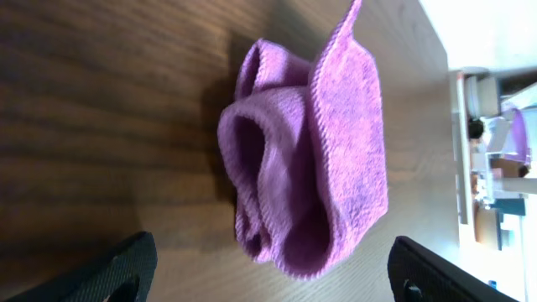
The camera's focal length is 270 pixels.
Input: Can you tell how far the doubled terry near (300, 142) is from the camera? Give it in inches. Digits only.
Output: 4.7
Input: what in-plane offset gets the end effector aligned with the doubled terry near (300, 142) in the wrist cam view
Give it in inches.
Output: right 0.5 and up 0.9
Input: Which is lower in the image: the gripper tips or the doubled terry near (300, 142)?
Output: the gripper tips
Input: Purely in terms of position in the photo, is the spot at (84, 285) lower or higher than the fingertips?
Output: lower
